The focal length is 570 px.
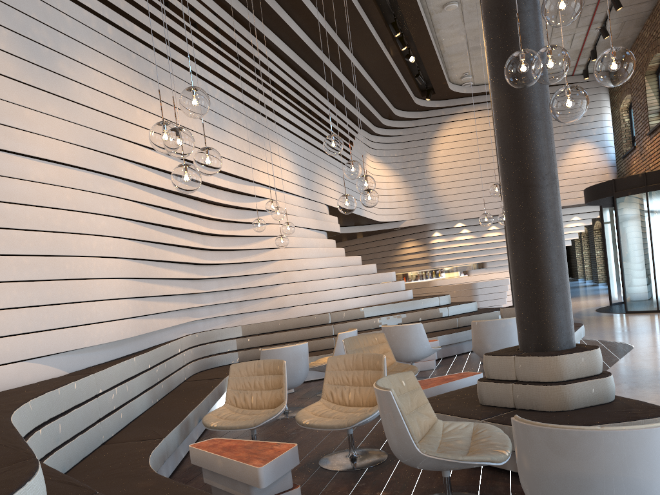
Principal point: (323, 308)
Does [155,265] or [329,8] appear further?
[329,8]

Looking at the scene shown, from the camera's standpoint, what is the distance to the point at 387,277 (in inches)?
397

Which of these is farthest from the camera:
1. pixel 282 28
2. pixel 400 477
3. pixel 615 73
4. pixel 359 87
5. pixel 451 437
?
pixel 359 87

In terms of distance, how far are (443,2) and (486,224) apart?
18.9ft

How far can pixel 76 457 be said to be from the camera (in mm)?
3676

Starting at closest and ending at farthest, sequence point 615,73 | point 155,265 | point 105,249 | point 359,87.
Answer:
point 615,73
point 105,249
point 155,265
point 359,87

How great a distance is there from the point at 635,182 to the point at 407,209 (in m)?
6.03

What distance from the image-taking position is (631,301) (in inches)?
458

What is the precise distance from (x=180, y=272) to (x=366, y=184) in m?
2.74

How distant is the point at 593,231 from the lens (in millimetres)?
22580

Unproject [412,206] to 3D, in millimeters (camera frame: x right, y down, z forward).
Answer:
(2503, -2887, 16020)

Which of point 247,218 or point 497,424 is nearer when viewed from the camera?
point 497,424

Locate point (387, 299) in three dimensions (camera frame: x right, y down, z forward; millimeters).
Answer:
(1090, -164, 9735)

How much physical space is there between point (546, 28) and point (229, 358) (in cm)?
634

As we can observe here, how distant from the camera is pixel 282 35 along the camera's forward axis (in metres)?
9.12

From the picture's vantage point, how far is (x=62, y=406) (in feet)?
11.7

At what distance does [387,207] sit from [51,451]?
13.3 meters

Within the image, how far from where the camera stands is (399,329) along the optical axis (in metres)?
6.83

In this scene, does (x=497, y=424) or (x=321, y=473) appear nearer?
(x=497, y=424)

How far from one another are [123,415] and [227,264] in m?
3.59

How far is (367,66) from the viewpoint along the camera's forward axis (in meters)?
11.9

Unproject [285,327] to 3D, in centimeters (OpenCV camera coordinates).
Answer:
(-57, 28, 859)

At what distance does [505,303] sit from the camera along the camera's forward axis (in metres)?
16.0
